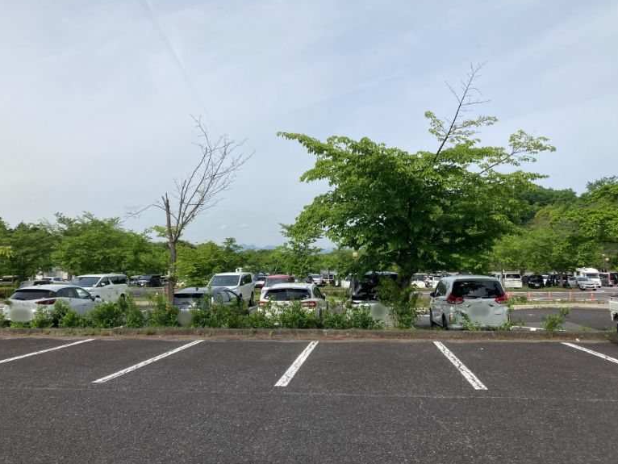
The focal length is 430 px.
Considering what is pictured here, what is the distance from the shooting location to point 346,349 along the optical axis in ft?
26.8

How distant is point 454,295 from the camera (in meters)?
10.1

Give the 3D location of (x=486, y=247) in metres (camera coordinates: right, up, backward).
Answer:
(4.66, -0.40, -11.18)

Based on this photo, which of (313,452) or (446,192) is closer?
(313,452)

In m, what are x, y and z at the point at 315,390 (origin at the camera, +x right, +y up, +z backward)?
(0.09, -2.09, -5.62)

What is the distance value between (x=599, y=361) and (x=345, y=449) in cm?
562

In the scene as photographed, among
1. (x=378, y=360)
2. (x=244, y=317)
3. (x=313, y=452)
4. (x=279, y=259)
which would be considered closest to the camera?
(x=313, y=452)

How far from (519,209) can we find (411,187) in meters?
3.07

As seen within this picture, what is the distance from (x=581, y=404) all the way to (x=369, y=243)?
6.18 m

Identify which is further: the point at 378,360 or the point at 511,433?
the point at 378,360

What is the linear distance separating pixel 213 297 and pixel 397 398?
9.06 meters

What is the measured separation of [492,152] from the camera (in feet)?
36.8

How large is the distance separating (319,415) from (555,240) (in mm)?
44982

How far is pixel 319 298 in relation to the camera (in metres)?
11.1

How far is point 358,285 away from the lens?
41.4ft

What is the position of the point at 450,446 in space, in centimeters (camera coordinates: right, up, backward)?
(128, -194, -385)

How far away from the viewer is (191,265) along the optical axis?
37.8ft

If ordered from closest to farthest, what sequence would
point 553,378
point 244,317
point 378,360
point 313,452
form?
1. point 313,452
2. point 553,378
3. point 378,360
4. point 244,317

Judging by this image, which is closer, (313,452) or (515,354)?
(313,452)

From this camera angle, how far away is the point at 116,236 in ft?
102

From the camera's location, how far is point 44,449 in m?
3.80

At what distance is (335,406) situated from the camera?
496 cm

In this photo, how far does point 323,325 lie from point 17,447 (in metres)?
6.74
